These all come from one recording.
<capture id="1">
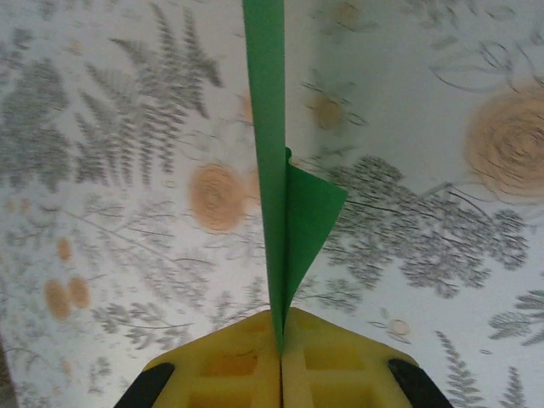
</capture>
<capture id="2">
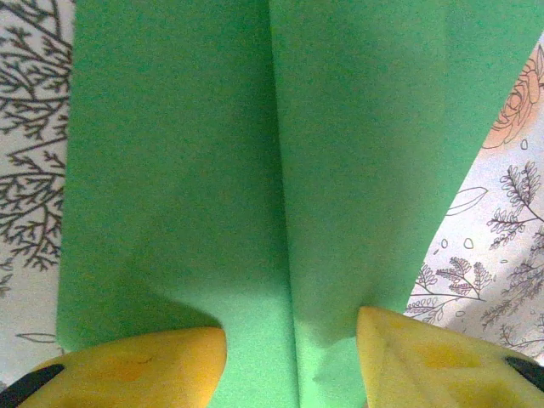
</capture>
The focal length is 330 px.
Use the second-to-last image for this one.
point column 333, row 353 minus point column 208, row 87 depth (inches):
-4
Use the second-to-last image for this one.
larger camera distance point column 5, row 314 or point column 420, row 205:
point column 5, row 314
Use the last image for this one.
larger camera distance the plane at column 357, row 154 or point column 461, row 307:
point column 461, row 307
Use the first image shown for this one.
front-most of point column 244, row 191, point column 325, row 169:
point column 325, row 169
